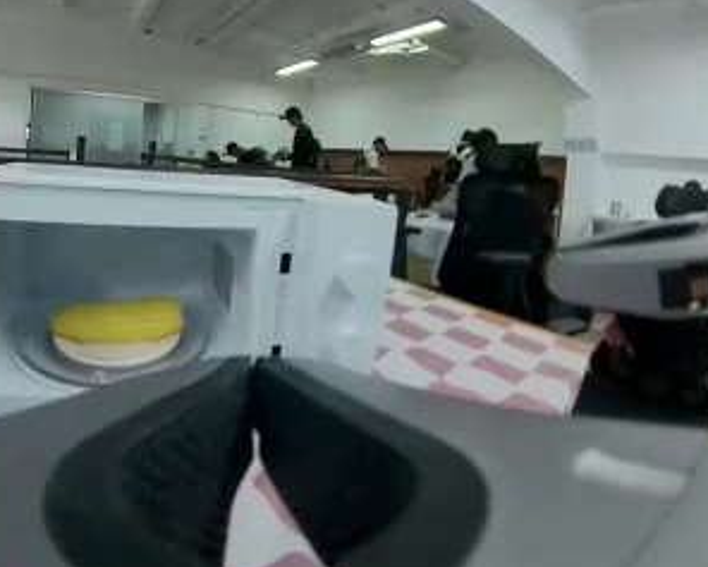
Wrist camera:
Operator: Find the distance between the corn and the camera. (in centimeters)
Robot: 36.5
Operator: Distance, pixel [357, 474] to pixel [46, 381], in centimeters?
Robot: 36.8
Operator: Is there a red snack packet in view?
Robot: No.
